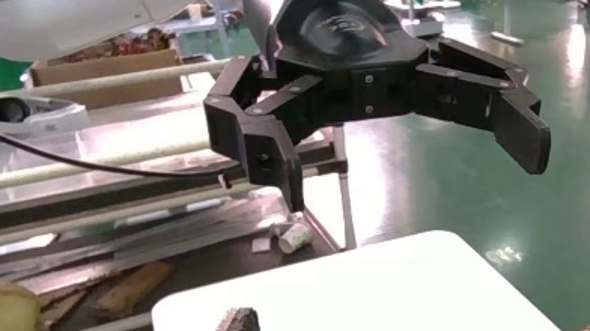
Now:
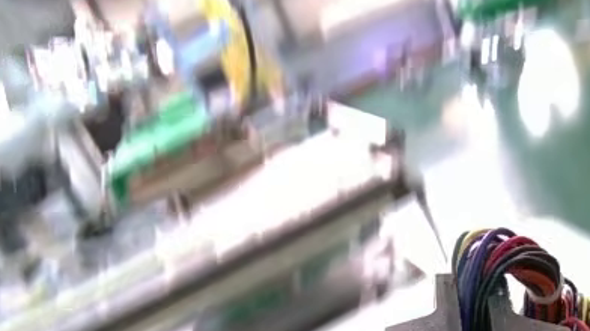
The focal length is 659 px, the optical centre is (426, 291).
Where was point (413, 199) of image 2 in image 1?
[335, 171]
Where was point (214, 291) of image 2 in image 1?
[128, 207]
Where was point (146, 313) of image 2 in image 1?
[54, 211]
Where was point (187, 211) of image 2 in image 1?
[104, 116]
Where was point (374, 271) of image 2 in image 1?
[269, 217]
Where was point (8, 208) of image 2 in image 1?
out of view
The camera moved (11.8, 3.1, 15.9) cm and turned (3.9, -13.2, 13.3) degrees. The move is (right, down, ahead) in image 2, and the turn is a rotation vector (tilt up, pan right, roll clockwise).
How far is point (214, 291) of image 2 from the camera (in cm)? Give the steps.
Same point in image 1: (128, 207)
Lens distortion: small
Corrected for the turn = (128, 207) rotated by (-3.9, 13.2, -13.3) degrees = (291, 305)
Shift in x = 291 - 214 = 77 px
Pixels from centre = 291 - 426 = -135 px
Depth = (focal length · move right - pixels from centre · move ahead) / shift = (659 · 11.8 - (-135) · 15.9) / 77 = (7776.2 - (-2146.5)) / 77 = 9922.7 / 77 = 128.9 cm
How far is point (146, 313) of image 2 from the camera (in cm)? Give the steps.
Same point in image 1: (54, 211)
Lens distortion: small
Corrected for the turn = (54, 211) rotated by (-3.9, 13.2, -13.3) degrees = (231, 324)
Shift in x = 231 - 146 = 85 px
Pixels from centre = 231 - 426 = -195 px
Depth = (focal length · move right - pixels from centre · move ahead) / shift = (659 · 11.8 - (-195) · 15.9) / 85 = (7776.2 - (-3100.5)) / 85 = 10876.7 / 85 = 128.0 cm
